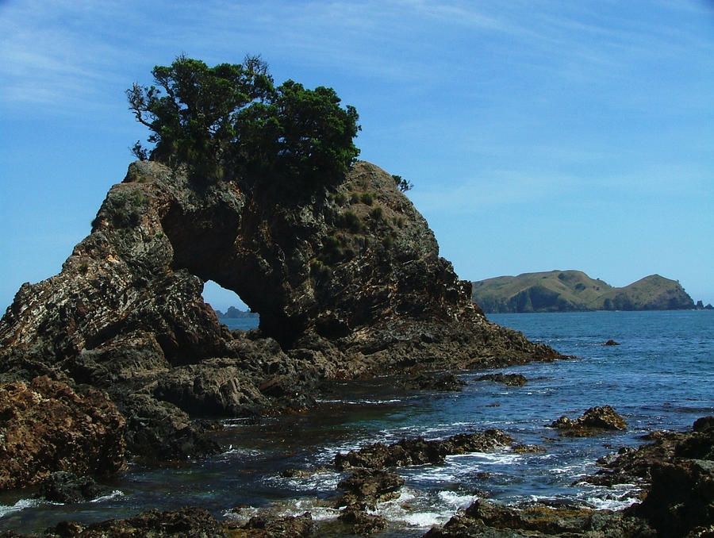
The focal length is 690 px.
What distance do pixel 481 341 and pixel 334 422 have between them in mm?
31217

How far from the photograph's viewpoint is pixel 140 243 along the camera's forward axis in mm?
42156

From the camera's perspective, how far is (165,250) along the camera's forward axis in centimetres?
4362

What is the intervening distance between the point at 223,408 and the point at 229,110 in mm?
26844

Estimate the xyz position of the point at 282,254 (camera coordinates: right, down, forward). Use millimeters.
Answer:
(-5735, -1123, 52938)

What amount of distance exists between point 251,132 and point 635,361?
124ft

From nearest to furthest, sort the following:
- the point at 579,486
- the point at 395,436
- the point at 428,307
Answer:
the point at 579,486
the point at 395,436
the point at 428,307

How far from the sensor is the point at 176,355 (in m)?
43.3

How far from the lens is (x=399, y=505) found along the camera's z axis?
673 inches

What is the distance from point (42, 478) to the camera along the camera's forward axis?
19.5m

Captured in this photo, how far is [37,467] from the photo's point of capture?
1958 cm

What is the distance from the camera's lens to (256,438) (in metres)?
26.7

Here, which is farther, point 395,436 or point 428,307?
point 428,307

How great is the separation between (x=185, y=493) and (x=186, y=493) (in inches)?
1.7

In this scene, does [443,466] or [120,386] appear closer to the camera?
[443,466]

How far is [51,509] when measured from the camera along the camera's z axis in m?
17.2

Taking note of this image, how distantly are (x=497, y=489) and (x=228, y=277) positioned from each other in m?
36.3

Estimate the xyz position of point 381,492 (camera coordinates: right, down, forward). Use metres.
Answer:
(0.63, 5.81, 18.00)

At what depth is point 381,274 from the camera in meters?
57.7

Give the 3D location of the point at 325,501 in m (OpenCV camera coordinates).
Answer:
(-0.80, 5.95, 17.75)

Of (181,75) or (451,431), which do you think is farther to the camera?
(181,75)

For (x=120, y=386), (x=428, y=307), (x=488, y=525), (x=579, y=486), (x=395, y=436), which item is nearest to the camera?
(x=488, y=525)

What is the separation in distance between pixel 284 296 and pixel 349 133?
15021 mm
